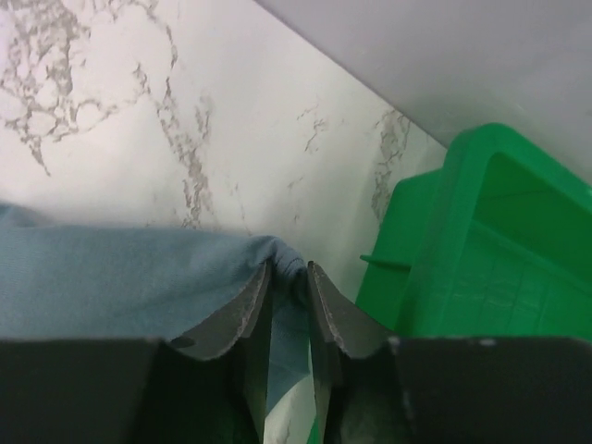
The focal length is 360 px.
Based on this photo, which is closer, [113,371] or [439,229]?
[113,371]

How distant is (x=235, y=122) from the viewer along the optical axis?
162 mm

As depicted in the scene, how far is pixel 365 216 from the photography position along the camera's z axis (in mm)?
186

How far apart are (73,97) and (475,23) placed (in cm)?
15.3

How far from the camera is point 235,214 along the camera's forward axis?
0.161 m

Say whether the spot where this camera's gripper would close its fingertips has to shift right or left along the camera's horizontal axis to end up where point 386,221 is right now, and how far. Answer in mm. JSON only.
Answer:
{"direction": "right", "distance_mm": 48}

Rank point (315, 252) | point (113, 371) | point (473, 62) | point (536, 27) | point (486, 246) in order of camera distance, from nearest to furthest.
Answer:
point (113, 371), point (536, 27), point (473, 62), point (315, 252), point (486, 246)

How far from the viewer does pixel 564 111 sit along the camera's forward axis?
0.146 metres

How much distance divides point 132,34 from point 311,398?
0.180m

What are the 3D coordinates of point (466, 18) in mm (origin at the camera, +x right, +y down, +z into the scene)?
(62, -73, 128)

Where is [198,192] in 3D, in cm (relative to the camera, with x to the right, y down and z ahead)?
(-4.1, -1.3, 15.5)

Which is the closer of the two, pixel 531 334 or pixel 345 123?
pixel 345 123

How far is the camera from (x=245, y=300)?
104 millimetres

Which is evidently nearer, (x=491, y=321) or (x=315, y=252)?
(x=315, y=252)

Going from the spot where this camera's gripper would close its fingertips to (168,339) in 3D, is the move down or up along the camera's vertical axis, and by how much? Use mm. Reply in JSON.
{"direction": "down", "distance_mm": 26}

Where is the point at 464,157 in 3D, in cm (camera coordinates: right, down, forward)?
(6.3, -2.4, 13.4)

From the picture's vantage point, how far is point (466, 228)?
129 millimetres

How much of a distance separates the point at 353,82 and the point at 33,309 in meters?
0.170

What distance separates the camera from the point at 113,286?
0.133 m

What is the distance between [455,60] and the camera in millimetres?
148

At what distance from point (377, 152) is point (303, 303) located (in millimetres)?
88

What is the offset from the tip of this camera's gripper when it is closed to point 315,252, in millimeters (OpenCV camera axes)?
(12, -7, 27)

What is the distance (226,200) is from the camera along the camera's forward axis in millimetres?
160

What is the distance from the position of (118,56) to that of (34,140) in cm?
4.6

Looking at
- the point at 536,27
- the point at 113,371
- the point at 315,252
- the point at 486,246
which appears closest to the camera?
the point at 113,371

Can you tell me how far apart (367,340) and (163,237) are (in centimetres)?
9.5

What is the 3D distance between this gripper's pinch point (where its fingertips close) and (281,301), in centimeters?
1.5
